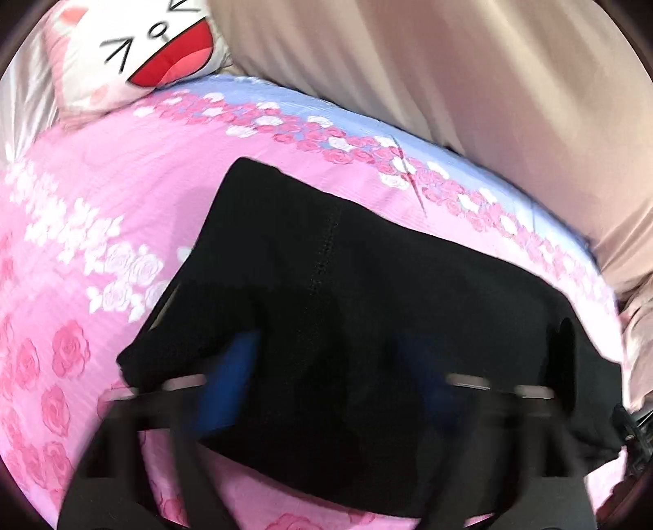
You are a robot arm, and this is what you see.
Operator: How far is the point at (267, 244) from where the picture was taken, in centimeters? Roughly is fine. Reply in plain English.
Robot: The estimated depth of the point at (267, 244) from the camera is 16 cm.
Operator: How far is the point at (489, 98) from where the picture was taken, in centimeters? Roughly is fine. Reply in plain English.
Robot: The estimated depth of the point at (489, 98) from the camera is 25 cm.
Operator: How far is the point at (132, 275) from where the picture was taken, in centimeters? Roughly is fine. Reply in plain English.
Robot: The estimated depth of the point at (132, 275) from the camera is 13 cm.
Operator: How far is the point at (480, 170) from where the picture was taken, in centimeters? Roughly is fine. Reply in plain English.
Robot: The estimated depth of the point at (480, 170) from the camera is 40 cm.
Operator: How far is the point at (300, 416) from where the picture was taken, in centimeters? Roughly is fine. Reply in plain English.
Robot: The estimated depth of the point at (300, 416) from the camera is 11 cm.
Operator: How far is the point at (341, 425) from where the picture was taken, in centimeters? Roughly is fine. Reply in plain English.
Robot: The estimated depth of the point at (341, 425) from the camera is 11 cm.
